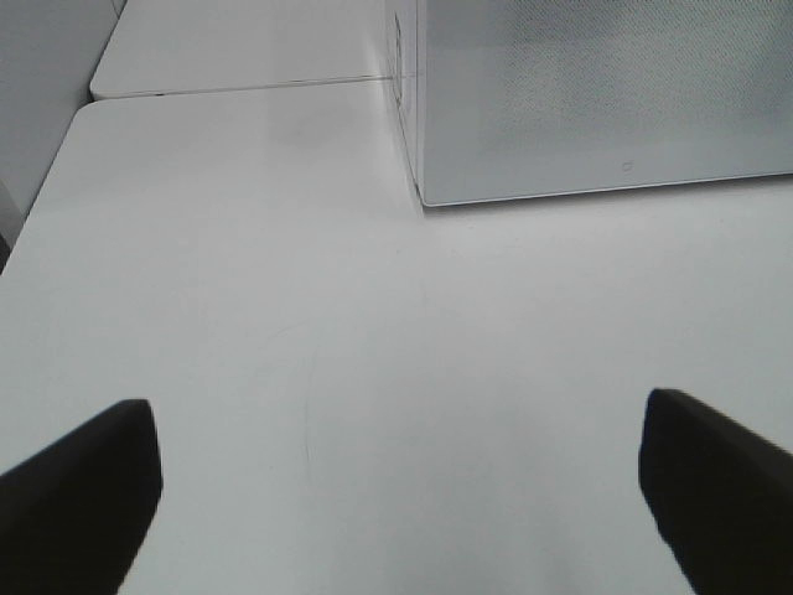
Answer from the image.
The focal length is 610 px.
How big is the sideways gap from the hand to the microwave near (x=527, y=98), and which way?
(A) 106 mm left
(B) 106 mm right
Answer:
(B)
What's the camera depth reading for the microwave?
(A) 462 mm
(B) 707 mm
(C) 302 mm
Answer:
(A)
